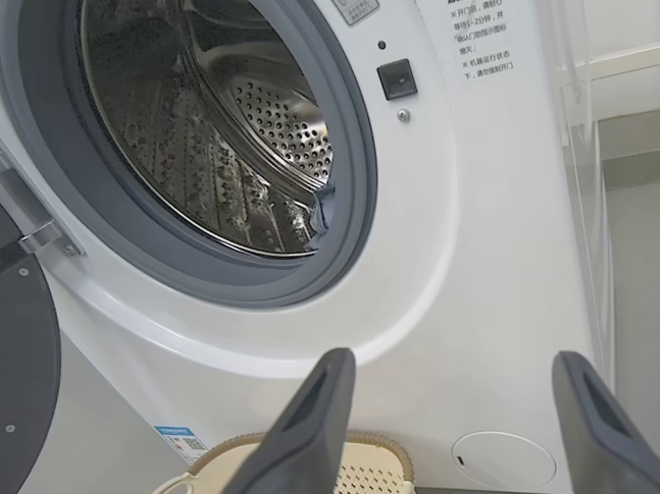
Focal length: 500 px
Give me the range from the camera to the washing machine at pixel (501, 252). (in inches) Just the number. 13.2
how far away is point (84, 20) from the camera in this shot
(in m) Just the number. 0.478
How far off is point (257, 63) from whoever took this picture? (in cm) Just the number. 71.1
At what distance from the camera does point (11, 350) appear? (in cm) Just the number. 50.0
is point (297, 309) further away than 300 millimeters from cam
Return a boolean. True
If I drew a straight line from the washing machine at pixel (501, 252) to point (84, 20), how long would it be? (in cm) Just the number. 39.9
